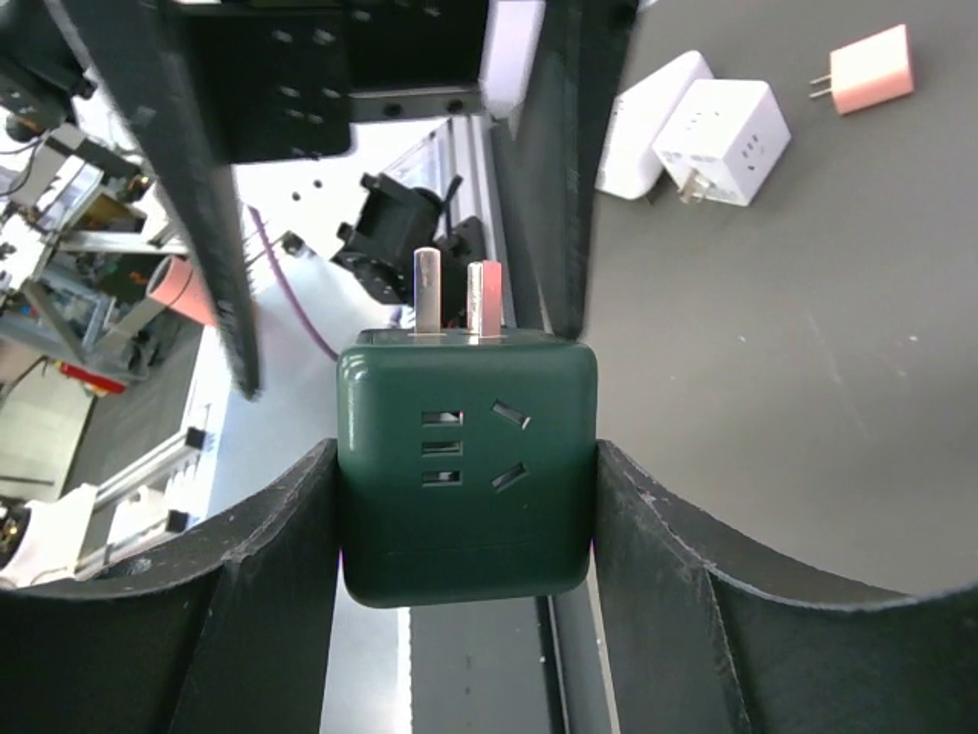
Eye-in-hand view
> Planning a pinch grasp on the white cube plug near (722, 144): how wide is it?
0.080 m
